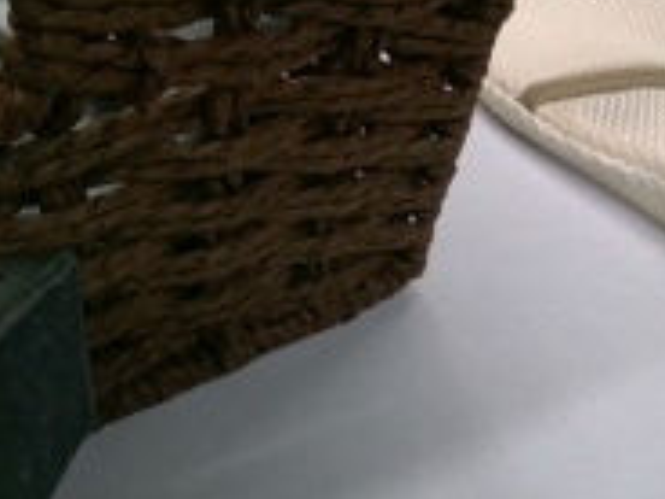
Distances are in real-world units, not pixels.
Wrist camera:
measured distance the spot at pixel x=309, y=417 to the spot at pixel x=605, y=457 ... 63 mm
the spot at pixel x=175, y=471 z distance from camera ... 142 mm
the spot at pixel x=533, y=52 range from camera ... 280 mm
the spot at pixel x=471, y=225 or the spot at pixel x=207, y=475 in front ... The spot at pixel x=207, y=475
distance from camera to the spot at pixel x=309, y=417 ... 156 mm
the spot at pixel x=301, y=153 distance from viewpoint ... 133 mm
